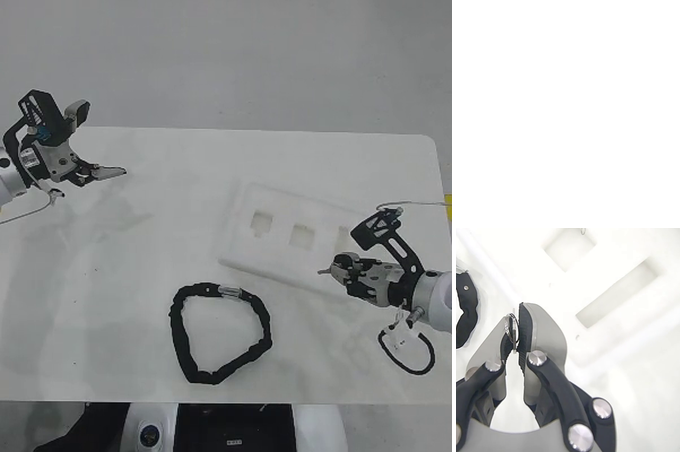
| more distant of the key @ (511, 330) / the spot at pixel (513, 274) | The spot at pixel (513, 274) |
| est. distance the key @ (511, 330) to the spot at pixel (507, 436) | 0.062 metres |
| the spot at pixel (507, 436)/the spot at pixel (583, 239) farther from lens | The spot at pixel (583, 239) |
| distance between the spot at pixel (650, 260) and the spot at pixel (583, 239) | 0.078 metres |
